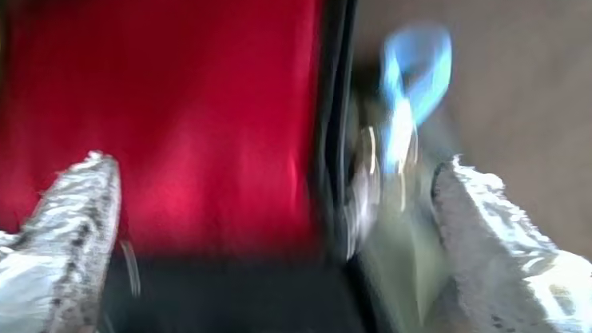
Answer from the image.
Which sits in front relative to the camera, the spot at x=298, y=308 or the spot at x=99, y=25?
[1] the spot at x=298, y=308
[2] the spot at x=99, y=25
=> [1] the spot at x=298, y=308
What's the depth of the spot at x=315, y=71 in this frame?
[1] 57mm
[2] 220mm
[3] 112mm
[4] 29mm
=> [2] 220mm
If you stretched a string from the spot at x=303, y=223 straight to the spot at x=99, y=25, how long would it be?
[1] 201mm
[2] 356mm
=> [1] 201mm
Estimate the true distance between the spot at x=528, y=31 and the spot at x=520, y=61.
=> 16mm
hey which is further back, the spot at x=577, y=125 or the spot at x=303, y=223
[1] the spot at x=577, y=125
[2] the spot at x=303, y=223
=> [1] the spot at x=577, y=125
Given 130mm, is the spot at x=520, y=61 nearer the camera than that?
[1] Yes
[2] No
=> [2] No
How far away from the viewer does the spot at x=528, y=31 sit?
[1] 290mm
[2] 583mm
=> [1] 290mm
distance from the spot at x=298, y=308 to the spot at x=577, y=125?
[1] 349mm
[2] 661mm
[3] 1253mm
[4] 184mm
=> [4] 184mm
